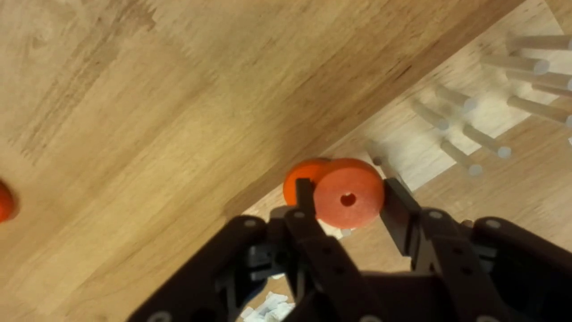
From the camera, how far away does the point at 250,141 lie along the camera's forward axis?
205 mm

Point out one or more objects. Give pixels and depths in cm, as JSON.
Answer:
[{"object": "held orange disc", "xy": [344, 184], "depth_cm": 15.6}]

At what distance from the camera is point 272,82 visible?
191mm

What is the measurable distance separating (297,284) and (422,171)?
116 millimetres

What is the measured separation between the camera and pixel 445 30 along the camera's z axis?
0.18 m

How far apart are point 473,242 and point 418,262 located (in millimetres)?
21

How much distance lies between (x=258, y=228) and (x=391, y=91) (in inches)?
4.73

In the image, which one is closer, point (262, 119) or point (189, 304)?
point (189, 304)

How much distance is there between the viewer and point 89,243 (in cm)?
23.9

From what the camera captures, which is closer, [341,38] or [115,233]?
[341,38]

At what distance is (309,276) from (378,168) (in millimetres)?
112

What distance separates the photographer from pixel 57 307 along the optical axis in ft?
0.86

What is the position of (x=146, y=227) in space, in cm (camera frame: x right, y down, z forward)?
(-9.9, 4.6, 23.1)

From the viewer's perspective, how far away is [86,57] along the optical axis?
19.2cm

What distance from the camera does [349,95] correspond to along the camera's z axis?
0.626 feet

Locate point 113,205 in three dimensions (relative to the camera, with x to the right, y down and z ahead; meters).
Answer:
(-0.120, 0.030, 0.226)

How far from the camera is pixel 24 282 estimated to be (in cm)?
25.6

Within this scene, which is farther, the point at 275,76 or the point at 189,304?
the point at 275,76
